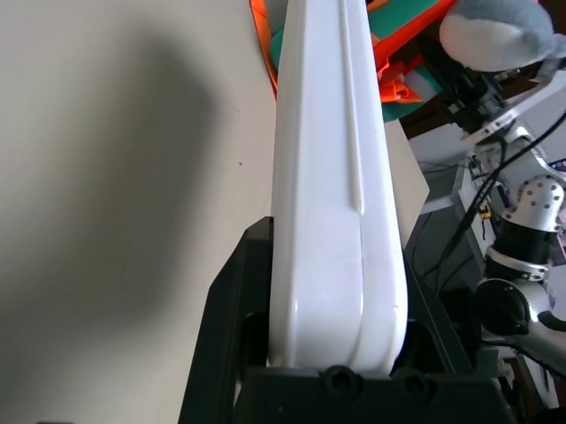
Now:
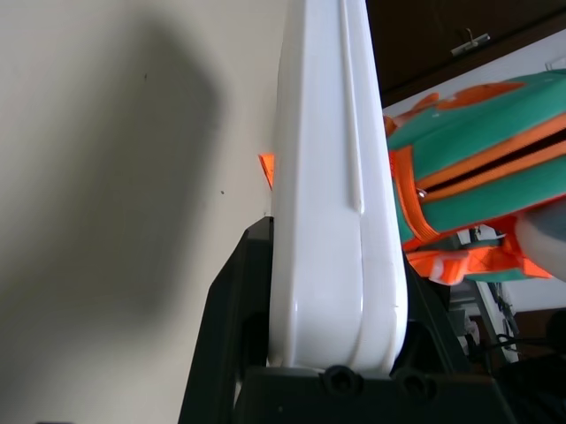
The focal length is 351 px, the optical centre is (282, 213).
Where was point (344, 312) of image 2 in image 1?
moved
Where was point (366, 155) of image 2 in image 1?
moved
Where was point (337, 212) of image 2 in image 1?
moved
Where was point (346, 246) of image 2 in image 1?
moved
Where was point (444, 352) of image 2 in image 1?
on the gripper
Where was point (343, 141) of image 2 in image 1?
moved
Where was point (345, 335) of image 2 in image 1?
moved
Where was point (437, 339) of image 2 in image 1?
on the gripper
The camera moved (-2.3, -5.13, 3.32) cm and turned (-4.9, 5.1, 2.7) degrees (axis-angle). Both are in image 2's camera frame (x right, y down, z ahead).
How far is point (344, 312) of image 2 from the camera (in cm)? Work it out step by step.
In image 1: it moved, so can't triangulate
Depth ≈ 7.8 cm
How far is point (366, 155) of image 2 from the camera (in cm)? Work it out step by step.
In image 1: it moved, so can't triangulate
Depth ≈ 9.7 cm
